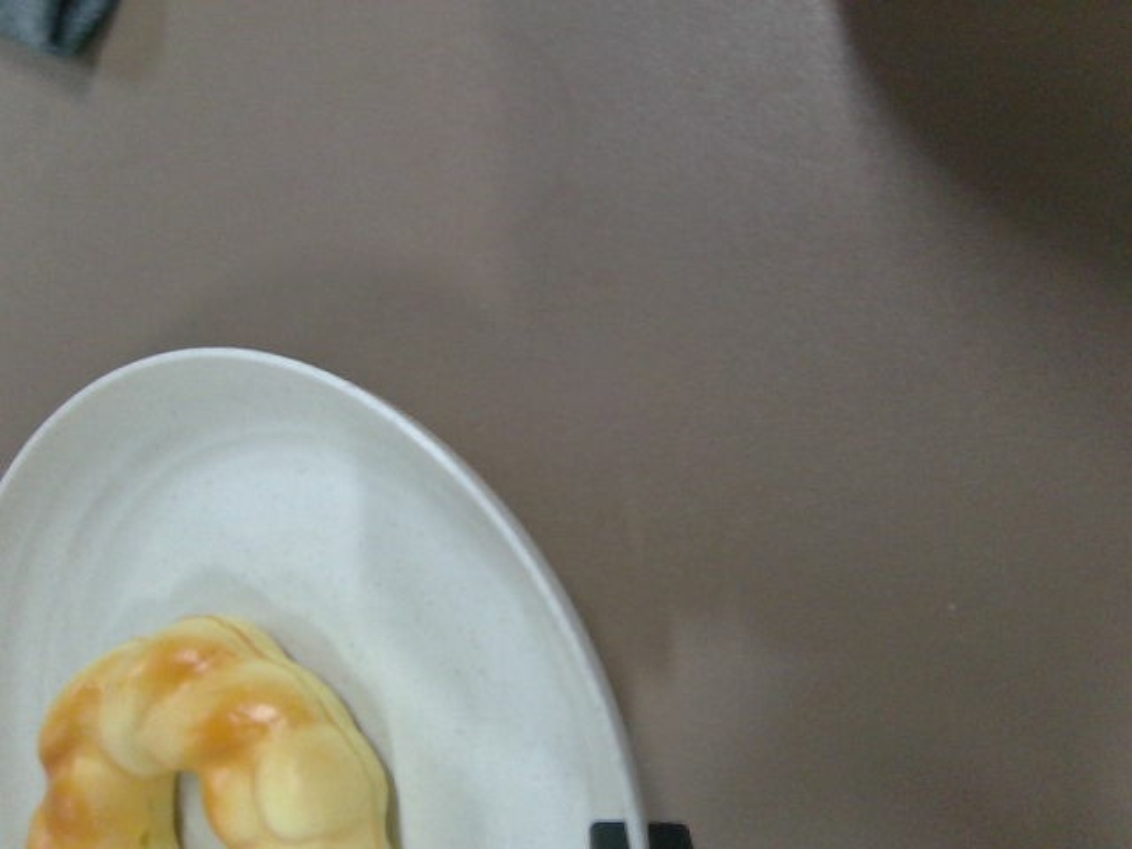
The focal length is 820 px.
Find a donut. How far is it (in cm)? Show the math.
Position in the image: (206, 699)
Endpoints: (41, 733), (359, 733)
Apparent size = 359 - 41 = 318 px
Actual size: about 7.6 cm
Distance = focal length * actual size / apparent size = 820 * 7.6 / 318 = 19.6 cm
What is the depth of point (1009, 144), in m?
0.174
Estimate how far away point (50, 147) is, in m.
0.233
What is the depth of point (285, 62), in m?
0.213
